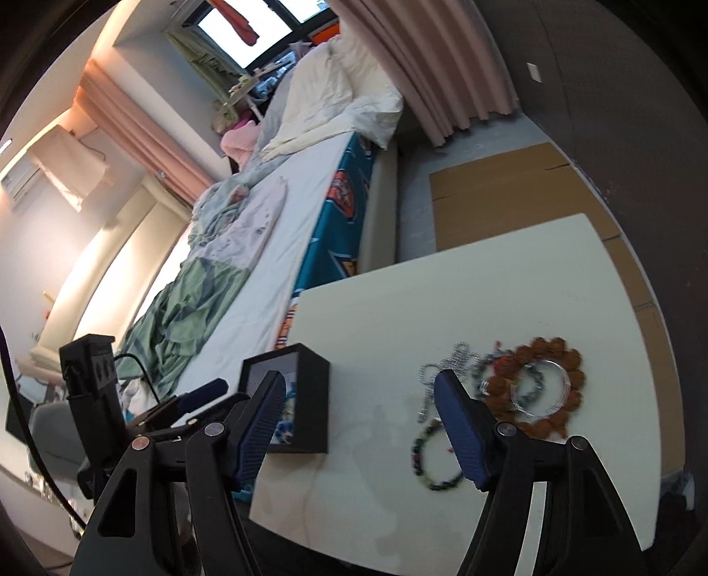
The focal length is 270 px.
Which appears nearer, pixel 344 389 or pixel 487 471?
pixel 487 471

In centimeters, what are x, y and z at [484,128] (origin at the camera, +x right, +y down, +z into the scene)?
(73.5, -102.1, 121.3)

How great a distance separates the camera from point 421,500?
18.9cm

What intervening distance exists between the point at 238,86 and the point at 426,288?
2.07 meters

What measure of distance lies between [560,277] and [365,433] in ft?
0.85

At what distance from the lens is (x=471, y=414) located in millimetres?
83

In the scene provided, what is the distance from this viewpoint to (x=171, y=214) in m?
1.96

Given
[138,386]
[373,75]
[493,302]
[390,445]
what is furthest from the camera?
[373,75]

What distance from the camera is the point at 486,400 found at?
0.19 metres

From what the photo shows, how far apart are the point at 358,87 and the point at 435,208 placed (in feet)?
2.73

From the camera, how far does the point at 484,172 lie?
1030mm

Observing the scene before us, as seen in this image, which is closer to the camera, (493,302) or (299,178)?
(493,302)

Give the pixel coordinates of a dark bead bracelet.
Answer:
(436, 457)

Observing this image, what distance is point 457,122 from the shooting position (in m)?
1.21

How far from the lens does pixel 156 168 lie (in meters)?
1.64

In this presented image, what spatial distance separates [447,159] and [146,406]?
1669 mm

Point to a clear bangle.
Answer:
(540,388)

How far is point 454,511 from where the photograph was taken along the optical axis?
16.8 cm

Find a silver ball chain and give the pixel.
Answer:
(461, 357)

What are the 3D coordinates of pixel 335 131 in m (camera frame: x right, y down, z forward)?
(-0.089, -0.693, 0.933)
